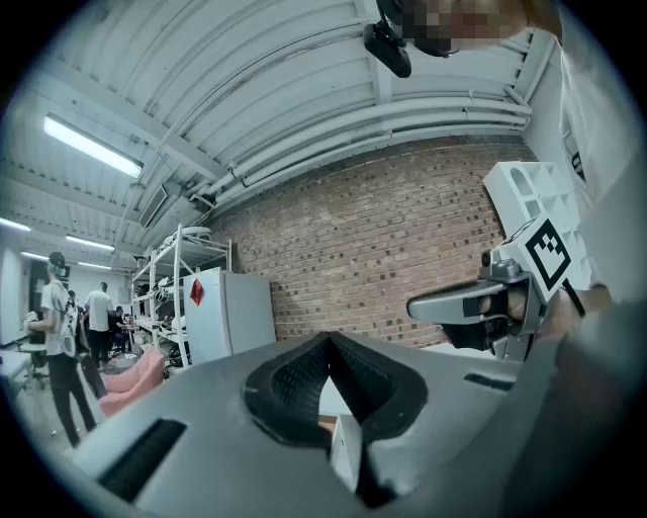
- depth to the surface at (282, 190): 1.58m
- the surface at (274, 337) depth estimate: 1.23m
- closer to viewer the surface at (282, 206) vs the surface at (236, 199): The surface at (282, 206)
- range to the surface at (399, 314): 1.04m
